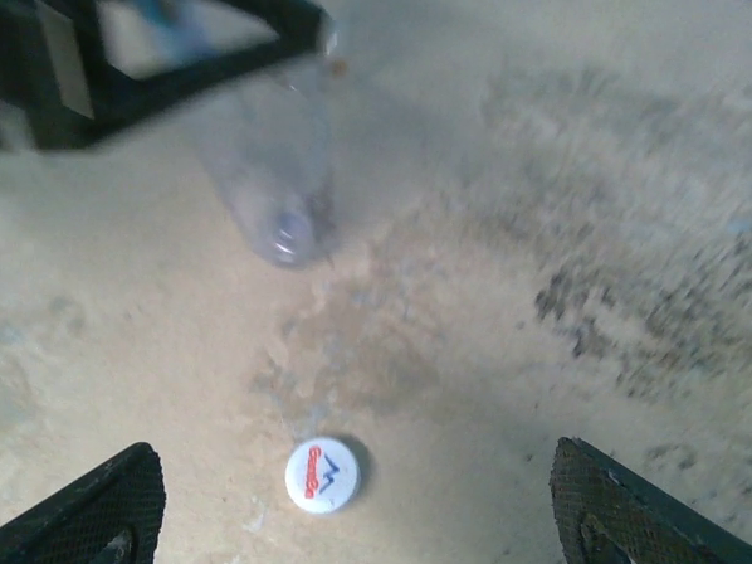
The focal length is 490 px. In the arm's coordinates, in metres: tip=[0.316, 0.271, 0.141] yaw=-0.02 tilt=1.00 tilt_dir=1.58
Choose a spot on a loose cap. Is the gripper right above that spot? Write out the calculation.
Loose cap: pixel (322, 473)
Spot straight below the gripper: (372, 529)
Gap right in the image ≈ -0.020 m
Gap up in the image ≈ 0.021 m
Image right, in the arm's axes = (cos(yaw), sin(yaw)) = (cos(-0.02), sin(-0.02)) = (1.000, -0.020)
Image up, in the arm's axes = (-sin(yaw), cos(yaw)) = (0.020, 1.000)
Move = gap right × image right + gap up × image up = -0.020 × (1.000, -0.020) + 0.021 × (0.020, 1.000) = (-0.020, 0.021) m
New position = tip + move = (0.316, 0.271) + (-0.020, 0.021) = (0.296, 0.292) m
Distance to move = √((-0.020)² + 0.021²) = 0.029 m
Lined up (within 0.02 m)? 0.029 ≥ 0.02, so no
